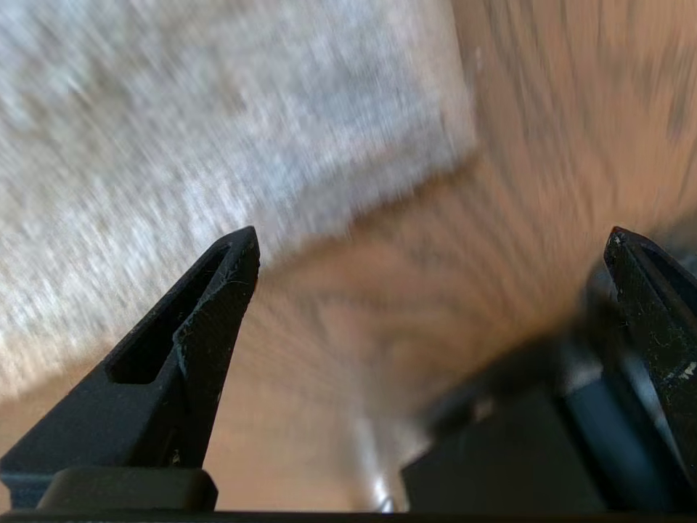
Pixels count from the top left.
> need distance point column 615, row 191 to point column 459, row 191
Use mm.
Estimated: 110 millimetres.
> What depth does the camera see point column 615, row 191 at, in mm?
That's 258 millimetres.
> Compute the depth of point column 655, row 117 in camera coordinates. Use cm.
21.9 centimetres, roughly.
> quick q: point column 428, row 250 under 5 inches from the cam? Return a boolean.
false
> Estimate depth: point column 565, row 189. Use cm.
I'd say 24.3 centimetres.
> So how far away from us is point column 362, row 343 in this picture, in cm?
That's 30.9 centimetres.
